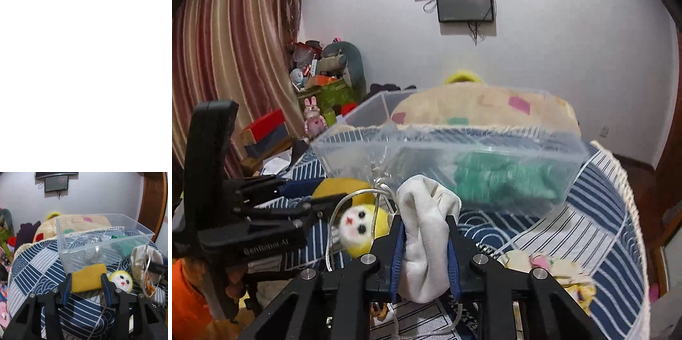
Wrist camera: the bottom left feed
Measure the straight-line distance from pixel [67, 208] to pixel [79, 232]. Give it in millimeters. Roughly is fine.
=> Approximately 1271 mm.
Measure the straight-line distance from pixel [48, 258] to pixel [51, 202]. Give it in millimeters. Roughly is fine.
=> Approximately 1363 mm.
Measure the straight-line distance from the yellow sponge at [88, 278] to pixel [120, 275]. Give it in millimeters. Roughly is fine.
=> Approximately 53 mm.
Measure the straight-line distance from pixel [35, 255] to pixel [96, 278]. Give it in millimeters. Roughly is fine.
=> Approximately 198 mm.
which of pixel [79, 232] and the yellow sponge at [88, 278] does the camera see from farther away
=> Looks like pixel [79, 232].
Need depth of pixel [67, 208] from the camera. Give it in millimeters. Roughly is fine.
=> Depth: 1246 mm.
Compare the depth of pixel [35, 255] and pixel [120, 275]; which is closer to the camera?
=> Pixel [120, 275] is nearer the lens.
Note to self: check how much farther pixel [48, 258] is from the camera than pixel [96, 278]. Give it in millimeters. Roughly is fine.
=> My estimate is 81 mm.
